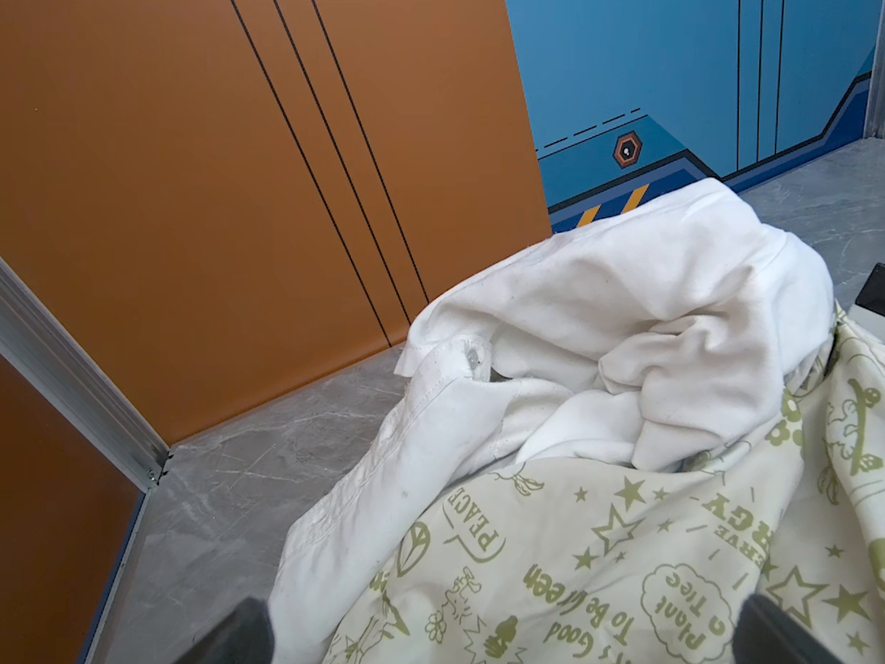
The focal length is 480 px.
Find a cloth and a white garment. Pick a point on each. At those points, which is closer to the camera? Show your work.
Cloth: at (531, 653), depth ~ 20.2 cm
White garment: at (649, 322), depth ~ 25.1 cm
Depths: 20.2 < 25.1
Answer: cloth
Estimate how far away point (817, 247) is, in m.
0.568
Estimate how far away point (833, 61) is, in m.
0.726
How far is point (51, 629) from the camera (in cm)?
43.0
